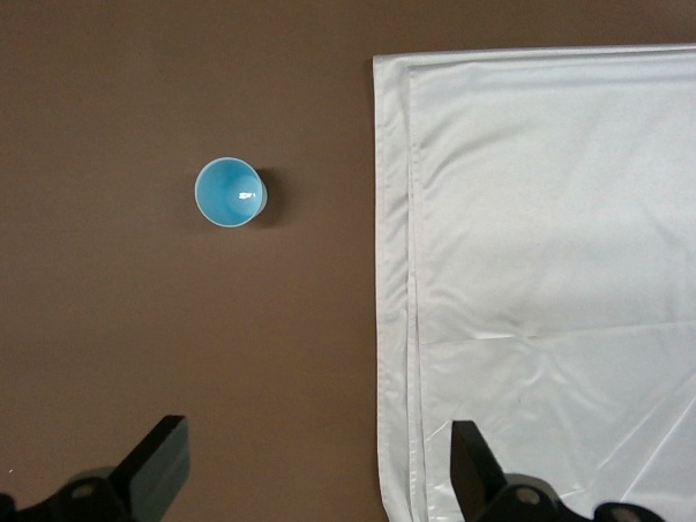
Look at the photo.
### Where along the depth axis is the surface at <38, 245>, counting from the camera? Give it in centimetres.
58.8 centimetres

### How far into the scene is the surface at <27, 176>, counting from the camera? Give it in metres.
0.580 metres

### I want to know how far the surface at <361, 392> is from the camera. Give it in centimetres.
60.3 centimetres

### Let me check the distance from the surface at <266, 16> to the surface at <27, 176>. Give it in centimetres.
37.0 centimetres

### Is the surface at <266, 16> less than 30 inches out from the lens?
Yes

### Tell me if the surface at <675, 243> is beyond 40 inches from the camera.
No

